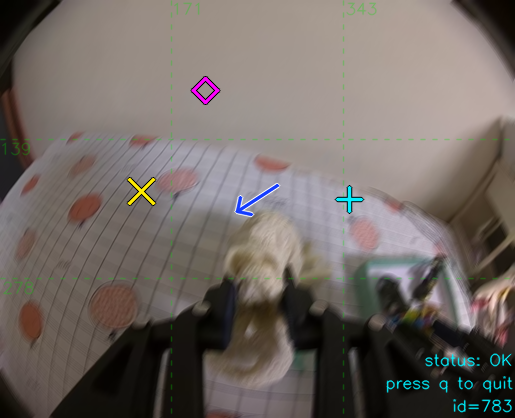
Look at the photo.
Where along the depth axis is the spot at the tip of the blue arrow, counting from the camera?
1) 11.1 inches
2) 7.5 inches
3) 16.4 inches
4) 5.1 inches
1
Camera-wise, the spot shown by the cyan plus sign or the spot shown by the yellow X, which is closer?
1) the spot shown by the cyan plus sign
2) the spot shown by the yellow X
2
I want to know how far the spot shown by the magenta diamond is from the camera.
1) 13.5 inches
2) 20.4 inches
1
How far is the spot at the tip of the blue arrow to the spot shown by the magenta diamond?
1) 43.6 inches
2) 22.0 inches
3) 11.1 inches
3
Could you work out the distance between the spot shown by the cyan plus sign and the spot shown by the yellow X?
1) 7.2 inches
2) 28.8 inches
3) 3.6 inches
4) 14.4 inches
4
